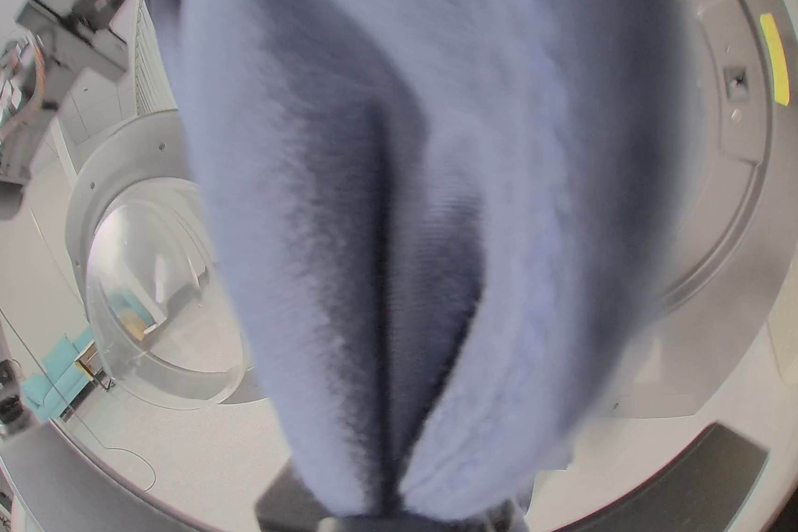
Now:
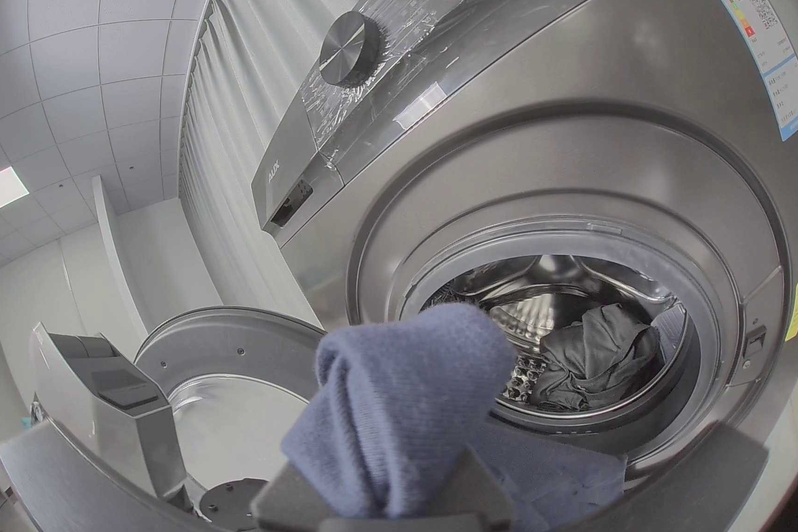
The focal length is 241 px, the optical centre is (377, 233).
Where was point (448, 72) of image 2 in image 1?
out of view
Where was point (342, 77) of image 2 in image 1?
out of view
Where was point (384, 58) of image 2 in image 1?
out of view
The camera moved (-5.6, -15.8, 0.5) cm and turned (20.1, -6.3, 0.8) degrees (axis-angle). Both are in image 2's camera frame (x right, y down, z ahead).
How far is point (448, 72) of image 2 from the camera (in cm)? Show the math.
In image 1: out of view, so can't triangulate
Estimated depth ~ 12.8 cm
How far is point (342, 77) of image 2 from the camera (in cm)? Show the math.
In image 1: out of view, so can't triangulate
Estimated depth ~ 15.7 cm
